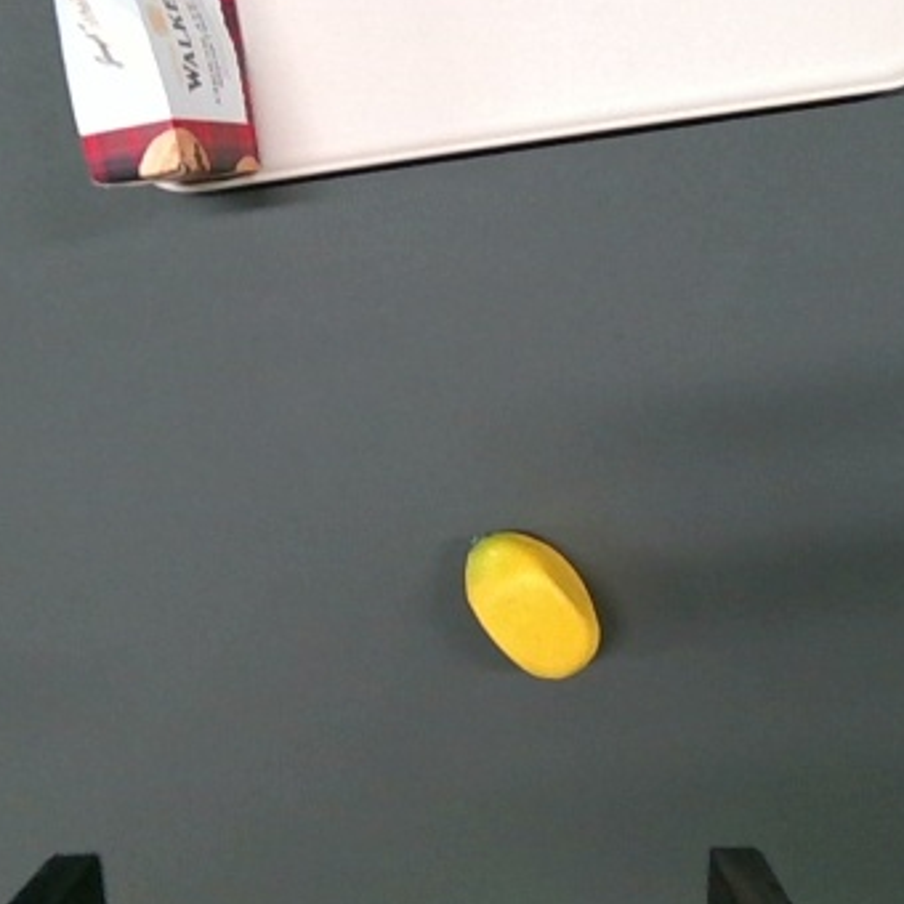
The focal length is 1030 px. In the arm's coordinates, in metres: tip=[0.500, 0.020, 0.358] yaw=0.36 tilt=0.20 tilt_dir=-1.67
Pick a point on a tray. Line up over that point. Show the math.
Tray: pixel (429, 17)
Where the gripper would land: (509, 386)
Error right in the picture ~ -0.034 m
Error up in the picture ~ 0.160 m
Picture right, in the arm's axes = (cos(yaw), sin(yaw)) = (cos(0.36), sin(0.36)) = (0.936, 0.352)
Picture up, in the arm's axes = (-sin(yaw), cos(yaw)) = (-0.352, 0.936)
Move = error right * picture right + error up * picture up = -0.034 * (0.936, 0.352) + 0.160 * (-0.352, 0.936) = (-0.088, 0.138) m
New position = tip + move = (0.500, 0.020) + (-0.088, 0.138) = (0.412, 0.158) m
Length of the move = sqrt((-0.088)**2 + 0.138**2) = 0.164 m
Lined up to begin with (within 0.02 m)? 0.164 >= 0.02, so no
